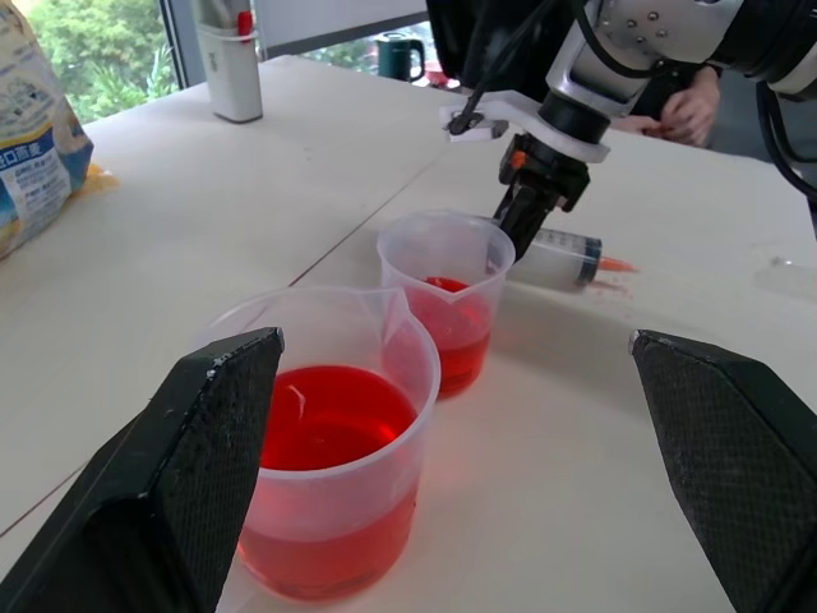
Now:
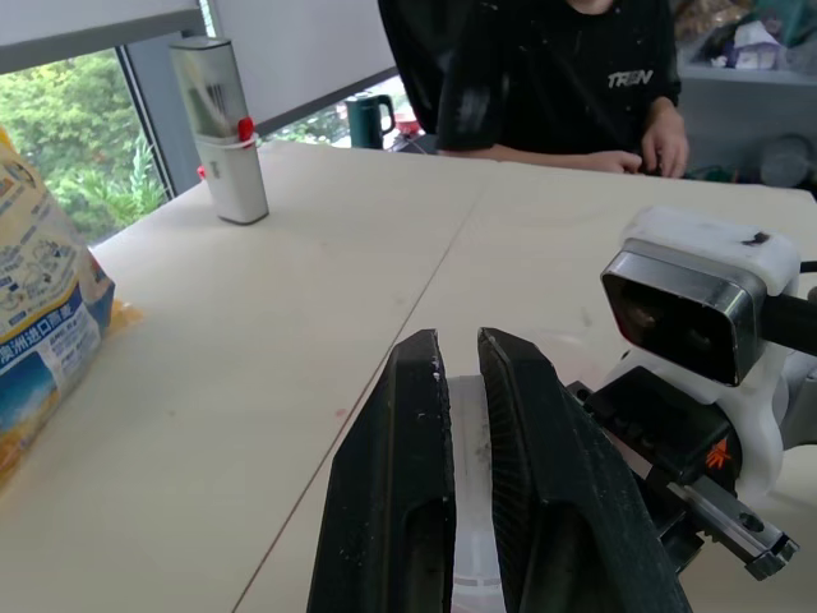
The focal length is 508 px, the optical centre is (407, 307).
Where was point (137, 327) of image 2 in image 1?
[111, 193]
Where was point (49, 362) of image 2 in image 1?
[12, 191]
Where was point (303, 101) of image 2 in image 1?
[329, 30]
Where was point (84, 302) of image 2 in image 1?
[56, 148]
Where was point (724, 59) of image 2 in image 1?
hidden
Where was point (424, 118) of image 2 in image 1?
[448, 62]
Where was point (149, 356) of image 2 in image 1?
[117, 218]
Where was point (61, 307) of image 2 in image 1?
[30, 143]
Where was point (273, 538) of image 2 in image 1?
hidden
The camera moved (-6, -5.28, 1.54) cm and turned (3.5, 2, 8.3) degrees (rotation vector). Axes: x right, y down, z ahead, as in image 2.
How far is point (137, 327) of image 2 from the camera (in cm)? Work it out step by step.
Same point in image 1: (111, 193)
Lens distortion: small
With the camera's turn undone = (111, 193) rotated by (-3.5, -2, -8.3) degrees = (78, 268)
Parallax in x = 78 - 137 = -59 px
Pixels from centre = 78 - 407 = -329 px
Depth = (focal length * move right - pixels from centre * move ahead) / parallax = (508 * (-6) - (-329) * 1.54) / (-59) = (-3048 - (-506.66)) / (-59) = -2541.34 / (-59) = 43.1 cm
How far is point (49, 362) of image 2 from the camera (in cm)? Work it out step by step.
Same point in image 1: (12, 191)
Lens distortion: small
With the camera's turn undone = (12, 191) rotated by (-3.5, -2, -8.3) degrees = (-24, 281)
Parallax in y = 281 - 362 = -81 px
Pixels from centre = 281 - 307 = -26 px
Depth = (focal length * move down - pixels from centre * move ahead) / parallax = (508 * (-5.28) - (-26) * 1.54) / (-81) = (-2682.24 - (-40.04)) / (-81) = -2642.2 / (-81) = 32.6 cm
